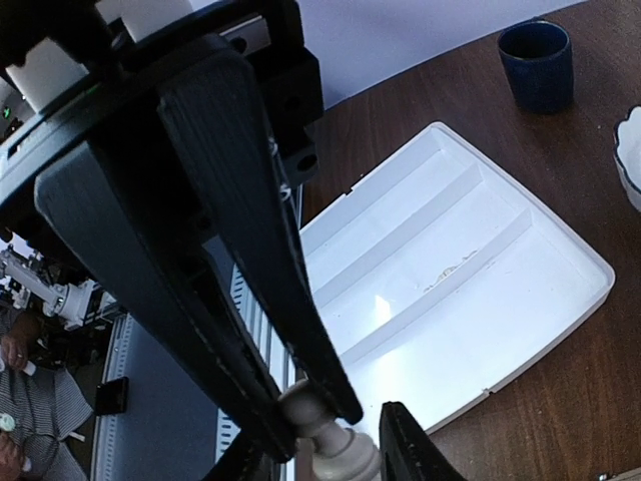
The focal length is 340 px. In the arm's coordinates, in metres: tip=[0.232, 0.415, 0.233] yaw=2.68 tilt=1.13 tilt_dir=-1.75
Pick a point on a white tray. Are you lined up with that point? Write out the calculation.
White tray: at (448, 278)
Where the gripper would land if lowered straight down: (331, 420)
Error right in the image ≈ 0.012 m
Error up in the image ≈ 0.135 m
Image right, in the arm's axes = (cos(yaw), sin(yaw)) = (cos(2.68), sin(2.68)) = (-0.895, 0.445)
Image up, in the arm's axes = (-sin(yaw), cos(yaw)) = (-0.445, -0.895)
Move = error right × image right + error up × image up = 0.012 × (-0.895, 0.445) + 0.135 × (-0.445, -0.895) = (-0.071, -0.115) m
New position = tip + move = (0.232, 0.415) + (-0.071, -0.115) = (0.161, 0.300) m
Distance to move = √((-0.071)² + (-0.115)²) = 0.135 m
Lined up (within 0.02 m)? 0.135 ≥ 0.02, so no
